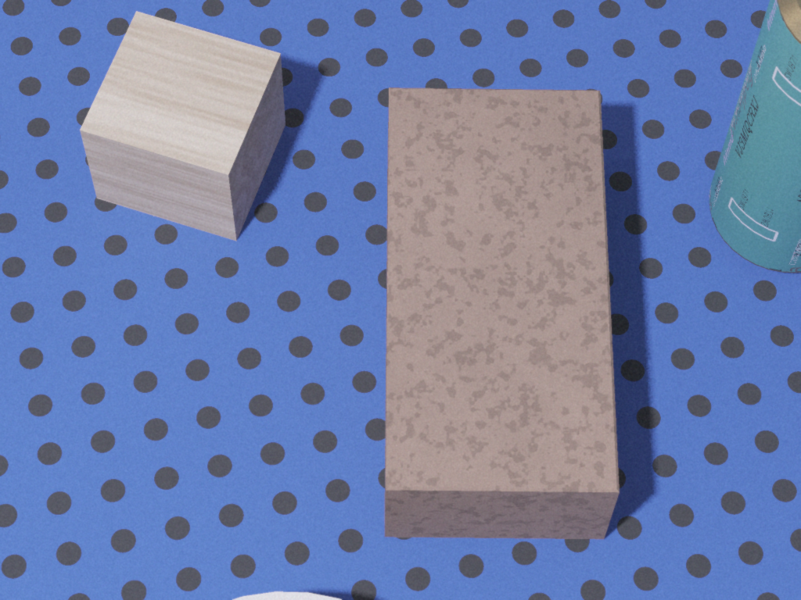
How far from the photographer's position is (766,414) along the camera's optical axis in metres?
0.66

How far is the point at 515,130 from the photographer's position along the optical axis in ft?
2.14

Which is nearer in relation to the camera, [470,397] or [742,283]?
[470,397]

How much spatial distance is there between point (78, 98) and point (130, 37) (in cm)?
5.2

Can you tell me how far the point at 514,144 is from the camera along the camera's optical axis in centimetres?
65.0

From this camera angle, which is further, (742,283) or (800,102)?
(742,283)

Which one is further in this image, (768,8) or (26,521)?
(26,521)

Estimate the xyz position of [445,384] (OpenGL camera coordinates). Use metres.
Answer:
(0.014, -0.026, -0.611)

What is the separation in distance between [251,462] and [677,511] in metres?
0.14

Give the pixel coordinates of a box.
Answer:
(497, 316)

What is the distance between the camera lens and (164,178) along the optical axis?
0.66 meters

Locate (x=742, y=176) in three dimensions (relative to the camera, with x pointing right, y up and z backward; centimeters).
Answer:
(11.2, 4.0, -64.3)

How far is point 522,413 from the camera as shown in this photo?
60.8 cm

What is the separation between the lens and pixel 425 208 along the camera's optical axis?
2.096 feet

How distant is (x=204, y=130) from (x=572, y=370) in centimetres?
14.5

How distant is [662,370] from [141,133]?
0.626ft

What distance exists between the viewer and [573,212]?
639 mm

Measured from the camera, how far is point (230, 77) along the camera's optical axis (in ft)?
2.16
